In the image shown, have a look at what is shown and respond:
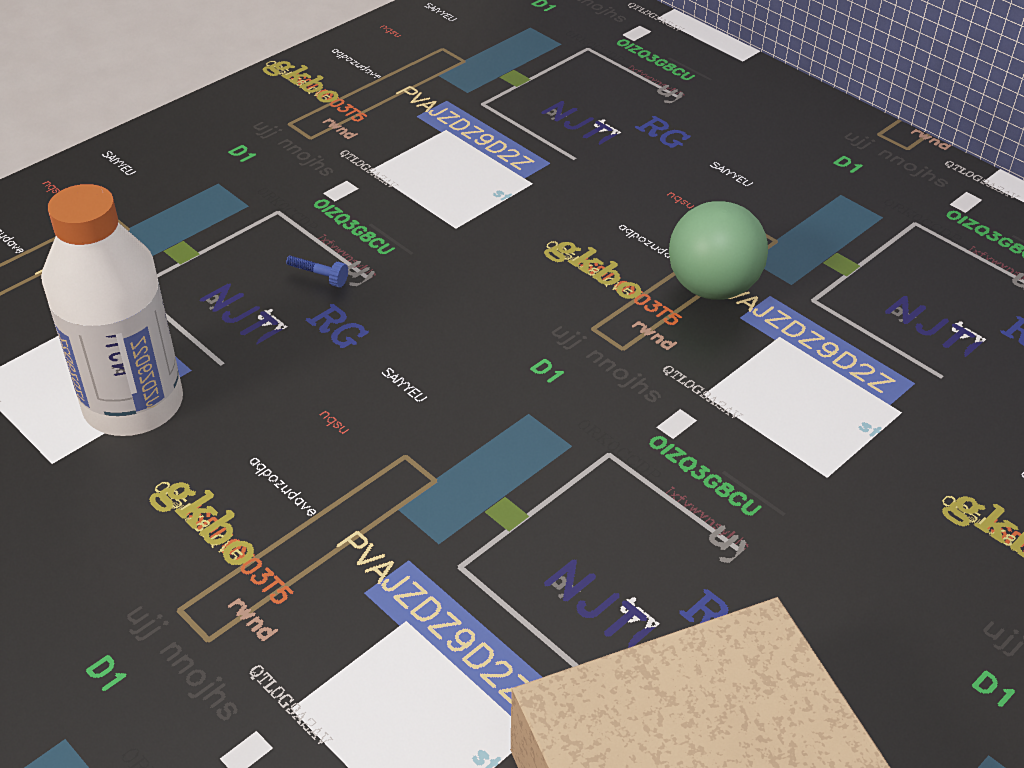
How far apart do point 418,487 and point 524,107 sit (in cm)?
35.1

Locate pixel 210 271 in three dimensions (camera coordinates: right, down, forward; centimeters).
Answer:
(-18.0, -6.7, 80.8)

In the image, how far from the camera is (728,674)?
1.820 feet

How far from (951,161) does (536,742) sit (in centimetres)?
54.4

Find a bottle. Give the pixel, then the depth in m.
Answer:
[109,316], 0.655 m

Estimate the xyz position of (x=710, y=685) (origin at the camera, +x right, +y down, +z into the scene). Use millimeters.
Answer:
(81, 123, 551)

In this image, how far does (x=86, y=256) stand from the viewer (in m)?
0.641

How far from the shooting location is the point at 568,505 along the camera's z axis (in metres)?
0.683

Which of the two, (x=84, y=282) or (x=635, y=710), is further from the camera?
(x=84, y=282)

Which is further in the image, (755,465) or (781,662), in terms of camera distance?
(755,465)

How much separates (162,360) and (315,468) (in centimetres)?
9.6

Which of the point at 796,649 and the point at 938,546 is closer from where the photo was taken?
the point at 796,649

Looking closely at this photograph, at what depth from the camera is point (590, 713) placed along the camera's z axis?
541 mm

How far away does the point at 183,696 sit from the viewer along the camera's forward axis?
602 mm

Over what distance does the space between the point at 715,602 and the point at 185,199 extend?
433mm

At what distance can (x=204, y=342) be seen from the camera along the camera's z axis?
76.4 cm

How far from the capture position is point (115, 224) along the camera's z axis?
2.114ft

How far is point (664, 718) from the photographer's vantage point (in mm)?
540
